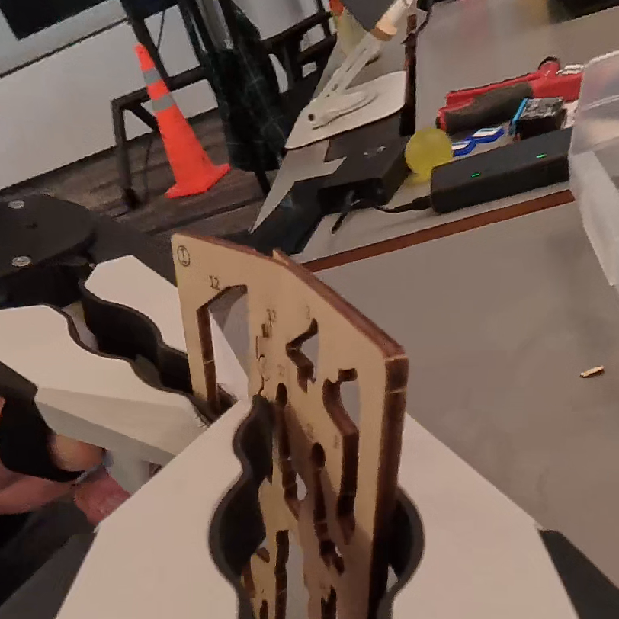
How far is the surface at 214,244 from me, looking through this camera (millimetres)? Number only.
148
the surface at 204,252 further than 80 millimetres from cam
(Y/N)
Y
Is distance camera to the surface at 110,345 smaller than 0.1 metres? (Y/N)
N
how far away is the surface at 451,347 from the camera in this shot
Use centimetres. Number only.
39.9
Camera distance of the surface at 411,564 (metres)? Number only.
0.085
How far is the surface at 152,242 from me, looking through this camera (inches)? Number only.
9.4
